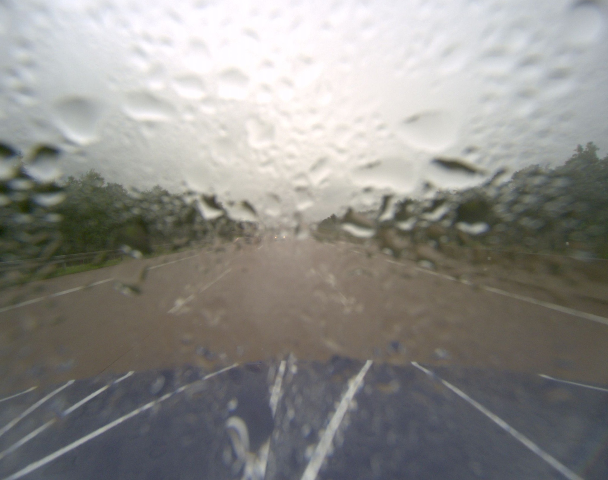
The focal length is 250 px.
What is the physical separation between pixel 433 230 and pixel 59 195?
288 ft

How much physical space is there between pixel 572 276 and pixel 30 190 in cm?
4524

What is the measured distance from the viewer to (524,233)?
57.6 m

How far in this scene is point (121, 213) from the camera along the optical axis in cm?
3492

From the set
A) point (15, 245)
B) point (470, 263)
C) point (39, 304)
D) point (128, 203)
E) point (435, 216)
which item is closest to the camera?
point (39, 304)

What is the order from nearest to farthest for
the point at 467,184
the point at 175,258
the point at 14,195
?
the point at 175,258 < the point at 14,195 < the point at 467,184

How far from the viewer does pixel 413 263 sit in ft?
39.2

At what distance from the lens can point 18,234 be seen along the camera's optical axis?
24.5 metres

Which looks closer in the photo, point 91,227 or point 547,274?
point 547,274

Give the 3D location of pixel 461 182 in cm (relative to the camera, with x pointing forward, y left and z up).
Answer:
(7518, -4358, 1618)

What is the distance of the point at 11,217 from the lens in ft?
83.4

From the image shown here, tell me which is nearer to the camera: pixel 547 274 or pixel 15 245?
pixel 547 274

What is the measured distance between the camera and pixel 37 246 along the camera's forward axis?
23.4 m

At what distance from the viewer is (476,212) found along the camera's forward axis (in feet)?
215

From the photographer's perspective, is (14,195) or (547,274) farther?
(14,195)

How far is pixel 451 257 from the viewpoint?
31.9 ft

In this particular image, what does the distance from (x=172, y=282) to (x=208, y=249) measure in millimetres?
16857

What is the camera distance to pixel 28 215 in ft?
86.9

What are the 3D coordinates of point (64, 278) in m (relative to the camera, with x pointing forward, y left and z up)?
(9.57, 9.77, -1.59)

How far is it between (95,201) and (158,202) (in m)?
16.9

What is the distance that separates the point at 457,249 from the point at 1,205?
39972mm

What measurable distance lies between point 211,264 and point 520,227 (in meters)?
67.6

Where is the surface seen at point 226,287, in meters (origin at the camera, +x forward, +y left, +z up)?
(7.65, 2.44, -1.44)
